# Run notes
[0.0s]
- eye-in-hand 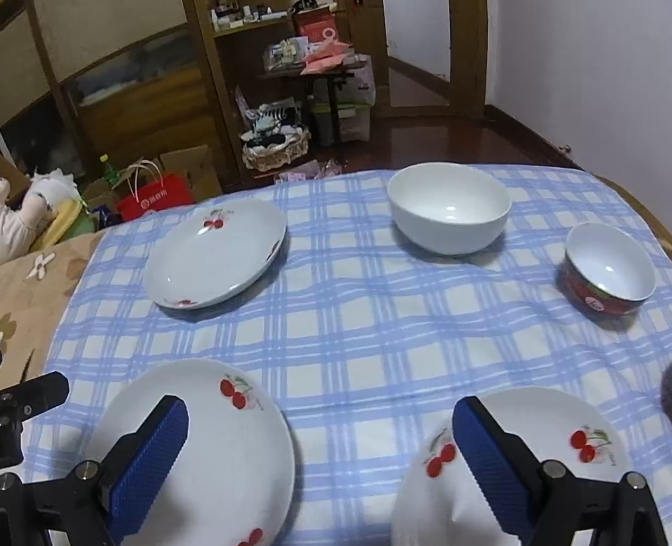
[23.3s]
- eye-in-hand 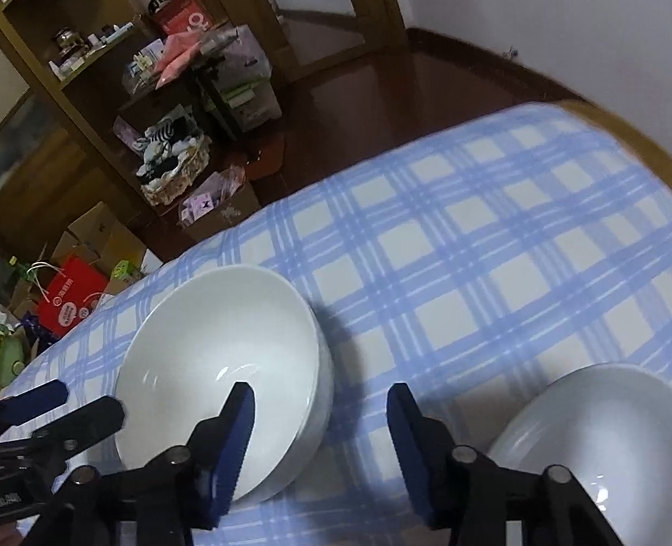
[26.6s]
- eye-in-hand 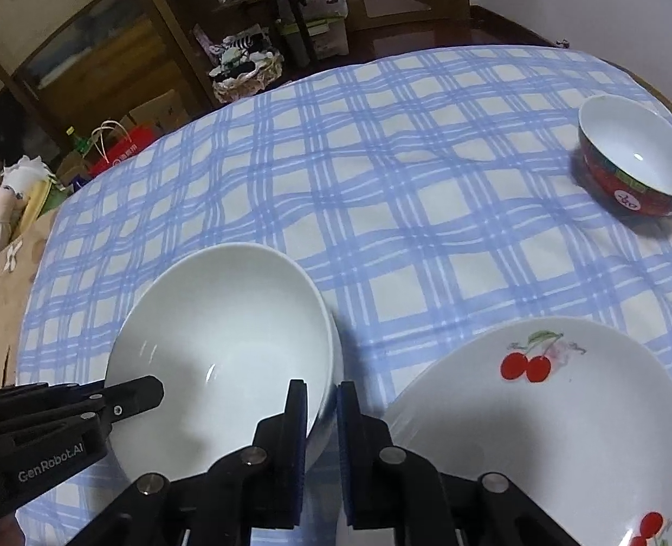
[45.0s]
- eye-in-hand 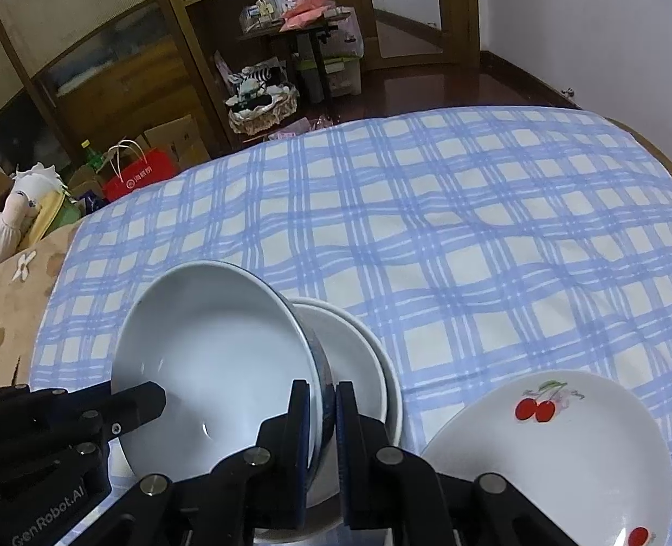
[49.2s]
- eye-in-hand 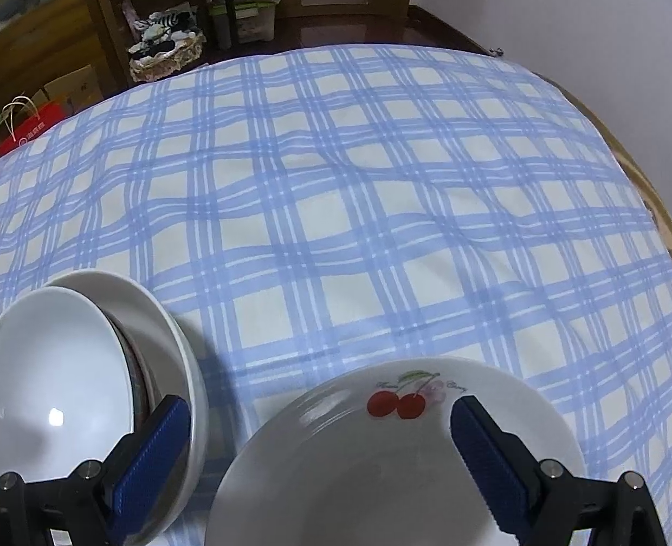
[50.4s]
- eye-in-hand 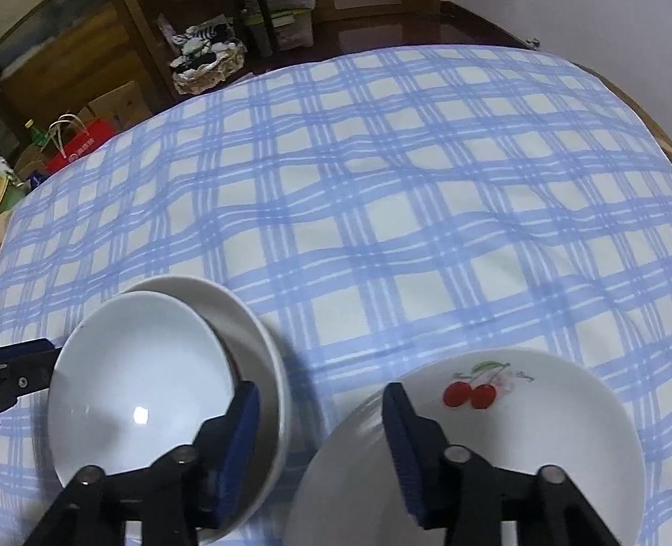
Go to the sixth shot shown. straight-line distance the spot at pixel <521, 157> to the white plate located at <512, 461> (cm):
22.3
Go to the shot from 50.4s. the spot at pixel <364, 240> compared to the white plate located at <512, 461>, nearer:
white plate located at <512, 461>
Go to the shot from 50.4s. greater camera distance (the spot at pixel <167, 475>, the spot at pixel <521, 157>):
spot at pixel <521, 157>
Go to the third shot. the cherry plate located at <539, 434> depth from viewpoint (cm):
12.9
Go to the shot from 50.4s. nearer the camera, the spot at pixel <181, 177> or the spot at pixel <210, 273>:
spot at pixel <210, 273>
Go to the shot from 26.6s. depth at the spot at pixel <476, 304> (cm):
17.5
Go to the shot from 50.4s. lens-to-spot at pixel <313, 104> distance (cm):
29.9
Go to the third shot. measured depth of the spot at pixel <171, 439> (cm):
15.1
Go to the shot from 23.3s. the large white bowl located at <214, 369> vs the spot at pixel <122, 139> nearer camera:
large white bowl located at <214, 369>
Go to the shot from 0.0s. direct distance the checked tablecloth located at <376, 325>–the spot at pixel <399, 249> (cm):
11.0
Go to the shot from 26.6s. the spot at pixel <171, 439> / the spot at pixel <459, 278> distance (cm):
18.7
